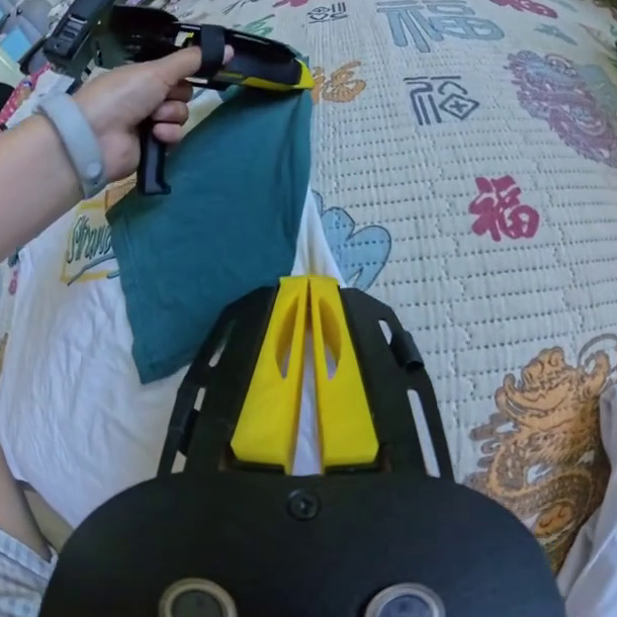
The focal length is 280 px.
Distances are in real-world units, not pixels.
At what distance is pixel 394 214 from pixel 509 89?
0.191 m

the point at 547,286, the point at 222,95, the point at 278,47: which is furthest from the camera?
the point at 222,95

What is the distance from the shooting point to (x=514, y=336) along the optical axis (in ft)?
0.474

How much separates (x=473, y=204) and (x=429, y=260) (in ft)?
0.178

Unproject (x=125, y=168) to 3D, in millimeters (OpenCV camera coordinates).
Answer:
(-132, -98, 163)

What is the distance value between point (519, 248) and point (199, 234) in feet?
0.799

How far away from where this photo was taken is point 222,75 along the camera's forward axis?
0.551 ft

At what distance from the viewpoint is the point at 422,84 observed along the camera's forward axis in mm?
202

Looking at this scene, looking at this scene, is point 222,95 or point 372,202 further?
point 222,95

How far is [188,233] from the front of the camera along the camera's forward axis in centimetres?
22.9

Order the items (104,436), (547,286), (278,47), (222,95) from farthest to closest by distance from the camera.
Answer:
(222,95) → (104,436) → (278,47) → (547,286)

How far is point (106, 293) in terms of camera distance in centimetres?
25.5

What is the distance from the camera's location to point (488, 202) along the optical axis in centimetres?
16.5

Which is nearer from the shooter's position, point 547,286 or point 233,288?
point 547,286

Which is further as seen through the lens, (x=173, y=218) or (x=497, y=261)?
(x=173, y=218)

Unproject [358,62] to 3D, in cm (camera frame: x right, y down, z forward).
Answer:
(5.4, -26.2, 23.0)

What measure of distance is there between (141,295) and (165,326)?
1.80 inches

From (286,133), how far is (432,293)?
0.594 ft

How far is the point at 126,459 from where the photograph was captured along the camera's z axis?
0.675 feet

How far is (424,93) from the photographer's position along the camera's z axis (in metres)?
0.199

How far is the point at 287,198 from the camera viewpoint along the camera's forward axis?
20.7 cm

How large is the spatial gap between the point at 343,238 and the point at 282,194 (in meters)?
0.062

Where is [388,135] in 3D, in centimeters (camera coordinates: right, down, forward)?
(6.6, -14.0, 19.9)
